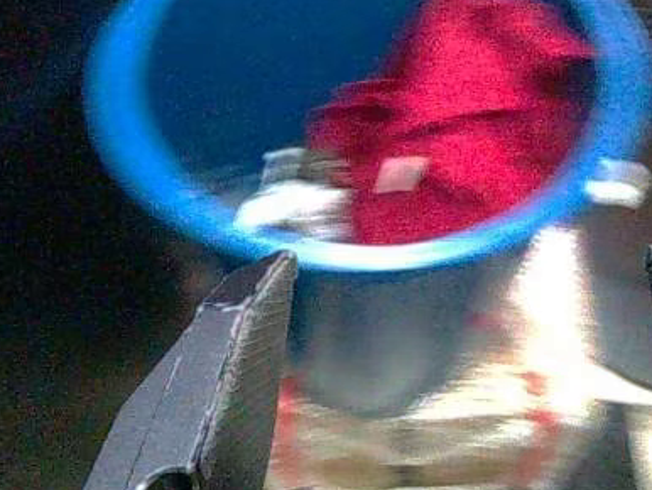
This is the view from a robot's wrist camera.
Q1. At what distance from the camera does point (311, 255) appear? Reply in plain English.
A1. I'd say 12.2 inches.

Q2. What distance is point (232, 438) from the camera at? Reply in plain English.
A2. Depth: 3.2 inches.

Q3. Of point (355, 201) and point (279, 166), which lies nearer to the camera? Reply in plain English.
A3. The nearer one is point (355, 201).

